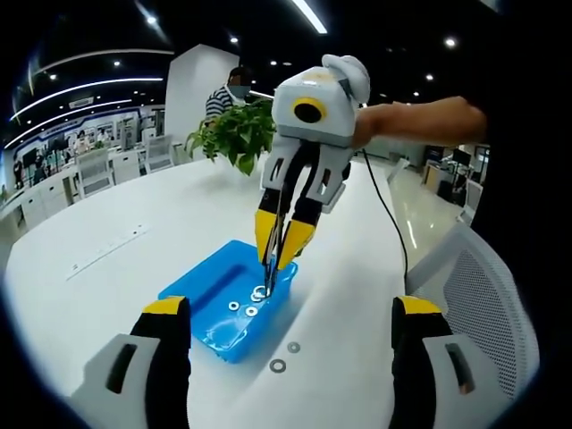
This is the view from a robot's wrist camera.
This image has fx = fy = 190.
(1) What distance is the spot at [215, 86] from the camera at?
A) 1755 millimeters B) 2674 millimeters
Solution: B
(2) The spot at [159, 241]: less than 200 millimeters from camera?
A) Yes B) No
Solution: B
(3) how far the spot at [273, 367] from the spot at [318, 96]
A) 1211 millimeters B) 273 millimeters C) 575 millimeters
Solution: B
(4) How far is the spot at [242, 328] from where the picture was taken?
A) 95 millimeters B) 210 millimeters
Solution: B
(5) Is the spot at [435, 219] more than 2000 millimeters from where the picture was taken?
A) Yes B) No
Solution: A
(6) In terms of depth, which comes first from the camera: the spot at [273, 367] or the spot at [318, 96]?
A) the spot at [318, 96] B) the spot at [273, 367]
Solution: A
